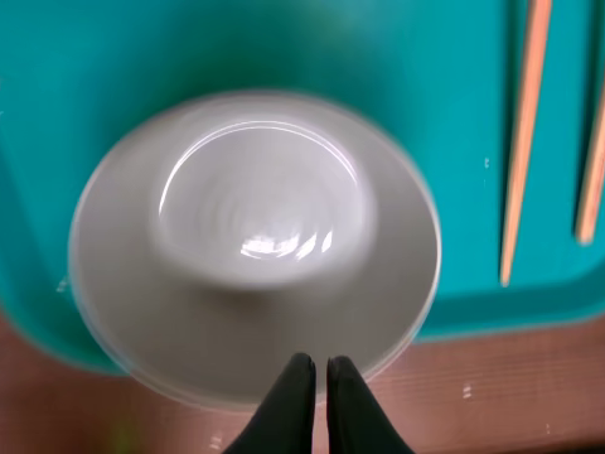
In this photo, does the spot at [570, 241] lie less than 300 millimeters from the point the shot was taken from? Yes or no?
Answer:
Yes.
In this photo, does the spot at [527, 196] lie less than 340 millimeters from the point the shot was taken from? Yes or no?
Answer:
Yes.
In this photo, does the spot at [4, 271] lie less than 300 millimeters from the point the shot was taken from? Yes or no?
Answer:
Yes.
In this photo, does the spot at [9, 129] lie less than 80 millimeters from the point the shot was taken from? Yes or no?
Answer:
No.
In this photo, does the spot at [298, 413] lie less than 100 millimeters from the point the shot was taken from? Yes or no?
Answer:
Yes.
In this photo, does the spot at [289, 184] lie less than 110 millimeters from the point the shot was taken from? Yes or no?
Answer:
No.
